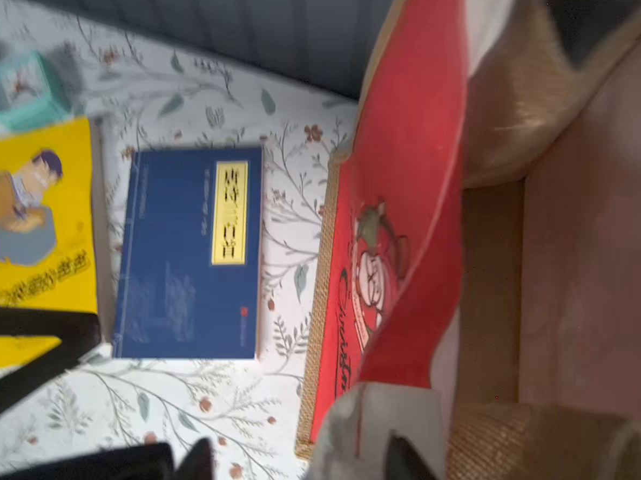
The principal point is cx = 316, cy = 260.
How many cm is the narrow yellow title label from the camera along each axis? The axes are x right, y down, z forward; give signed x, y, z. (-7.2, -6.1, 34.2)
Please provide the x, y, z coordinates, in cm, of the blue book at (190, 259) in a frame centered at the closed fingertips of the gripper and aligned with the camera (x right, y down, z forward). (-10.6, -4.7, 23.3)
